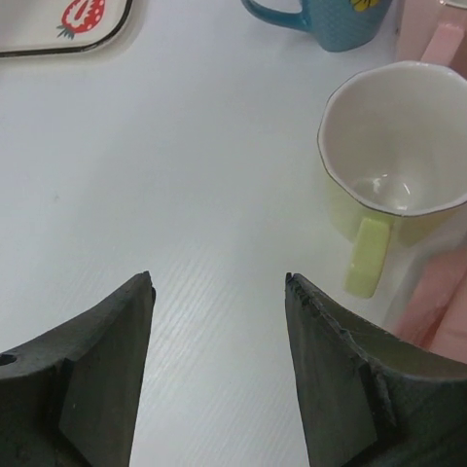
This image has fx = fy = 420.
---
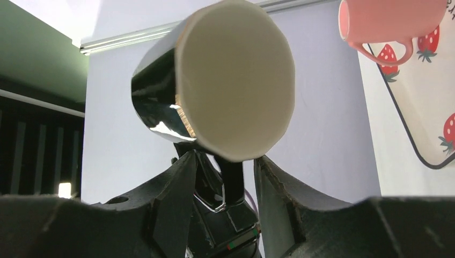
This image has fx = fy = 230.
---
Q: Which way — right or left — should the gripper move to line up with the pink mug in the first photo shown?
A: Right
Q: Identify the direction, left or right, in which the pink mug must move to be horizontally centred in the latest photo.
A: Left
